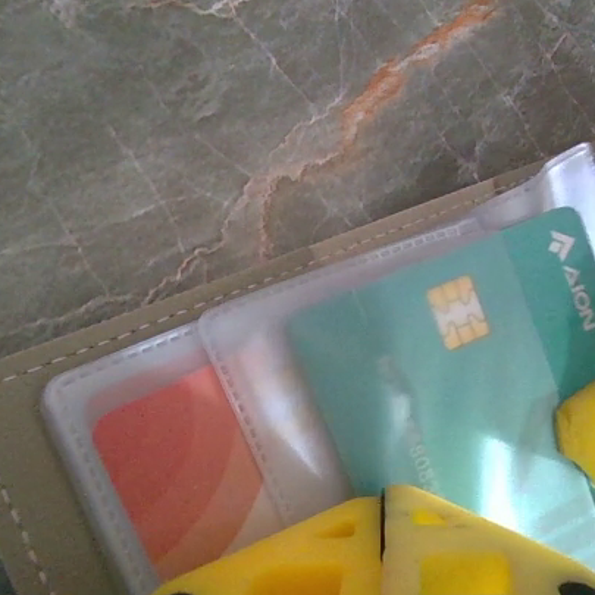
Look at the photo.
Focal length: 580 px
The gripper must shift which way to line up with the card holder at (11,438), left or right?
A. left
B. right

A. left

My hand camera: how far up or down to the card holder at (11,438) from my aim?
A. 2.0 cm down
B. 2.0 cm up

B. 2.0 cm up

